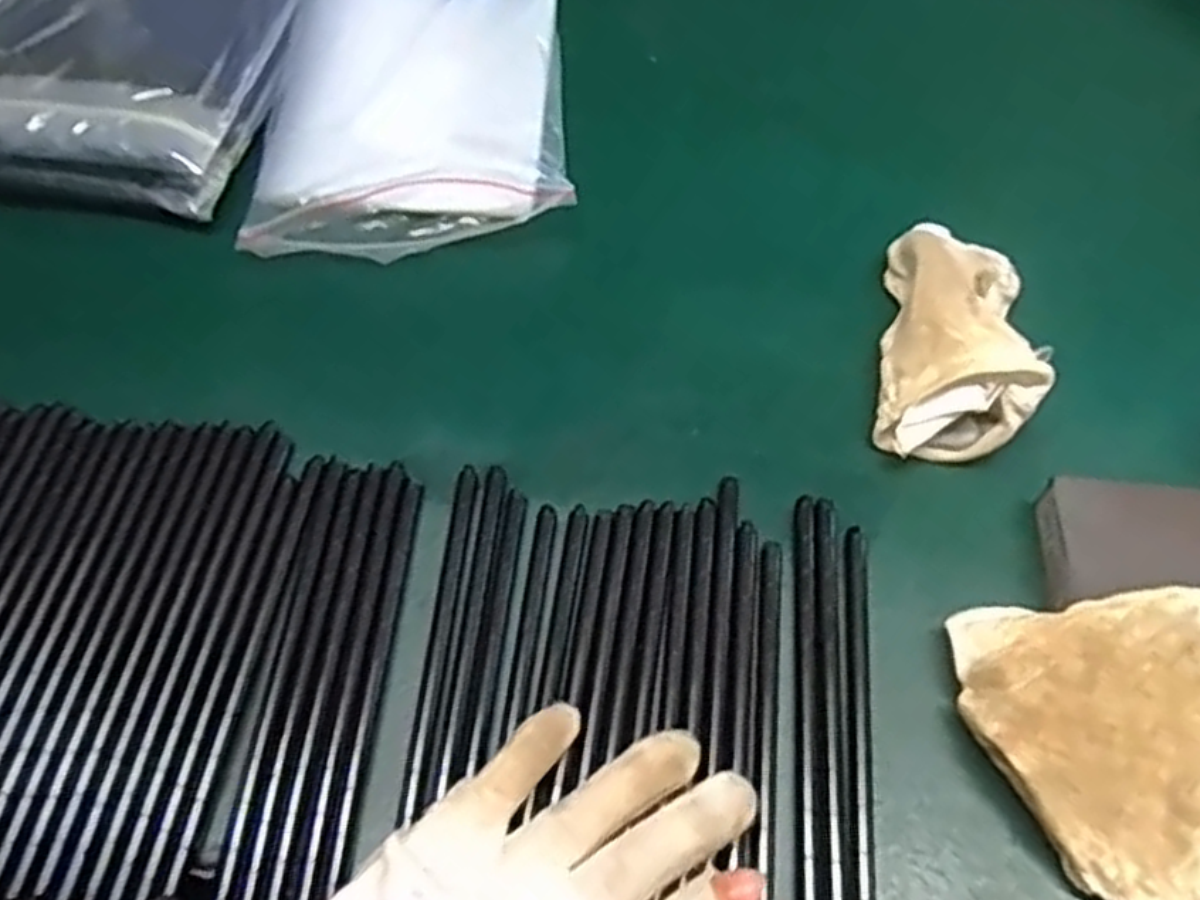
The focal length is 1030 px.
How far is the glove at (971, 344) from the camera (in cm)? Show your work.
Opposite edges: (940, 224), (940, 464)
Actual span ≈ 10.1 cm
Span in the image = 464 - 224 = 240 px
Distance from the camera = focal length * actual span / span in the image = 1030 * 10.1 / 240 = 43.3 cm
